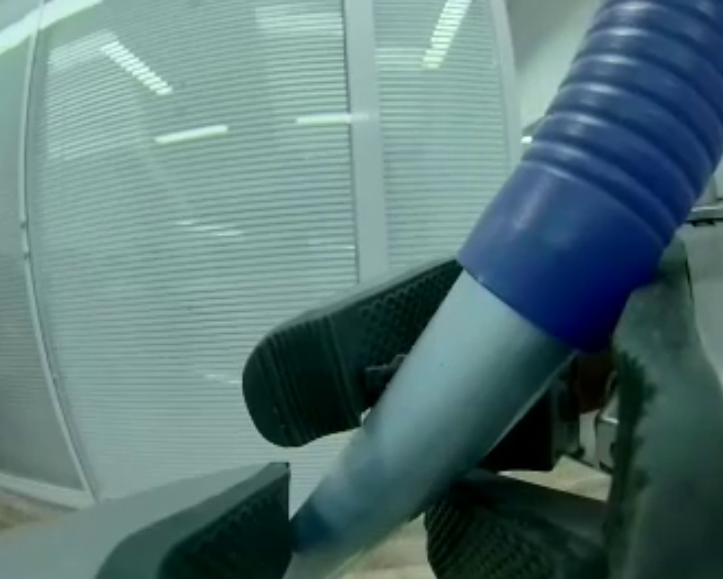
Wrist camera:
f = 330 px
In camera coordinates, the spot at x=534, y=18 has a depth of two hundred forty-eight centimetres.
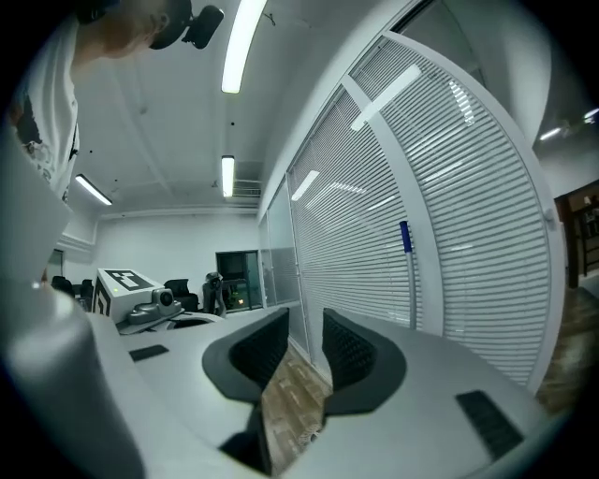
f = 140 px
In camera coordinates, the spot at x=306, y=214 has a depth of one hundred forty centimetres.
